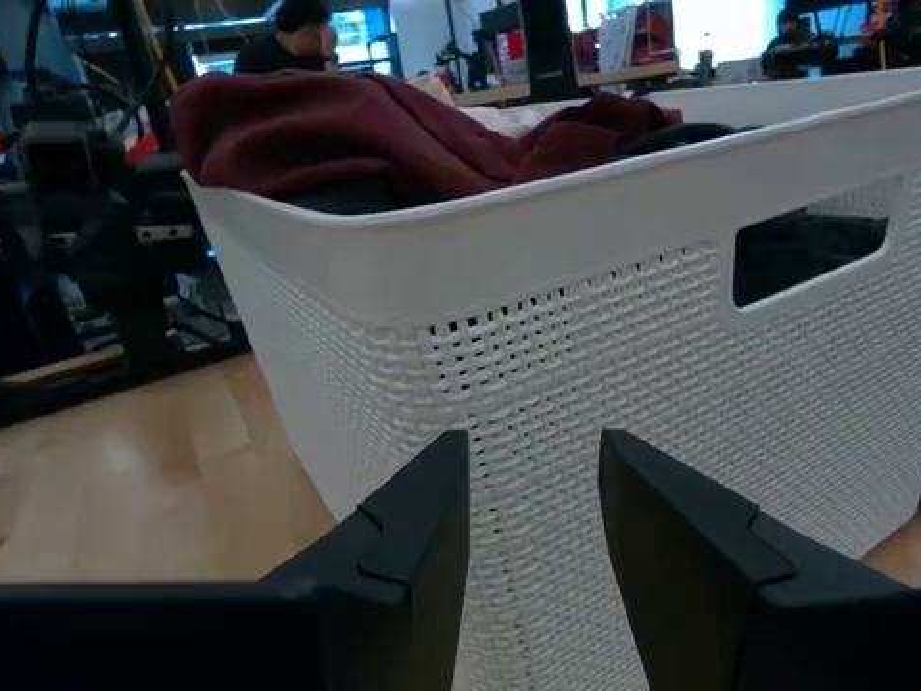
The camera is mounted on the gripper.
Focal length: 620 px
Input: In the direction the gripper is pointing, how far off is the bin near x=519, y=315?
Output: About 2.0 in
